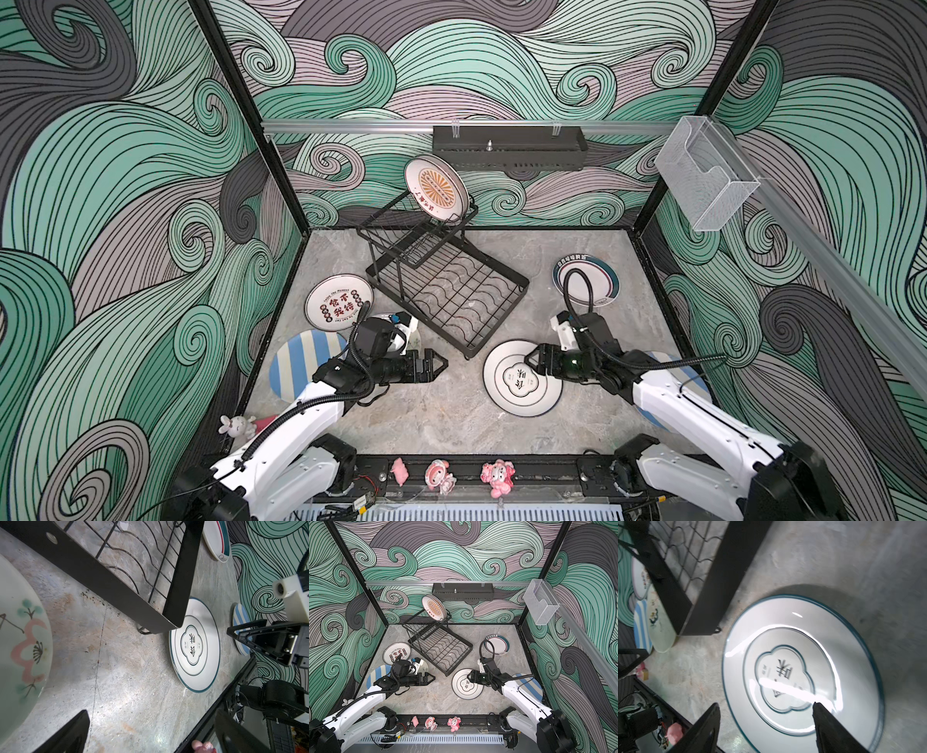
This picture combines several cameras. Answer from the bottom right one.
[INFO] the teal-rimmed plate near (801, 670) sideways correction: Right by 4.7 centimeters.
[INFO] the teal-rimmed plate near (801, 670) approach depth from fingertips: 6.6 centimeters.
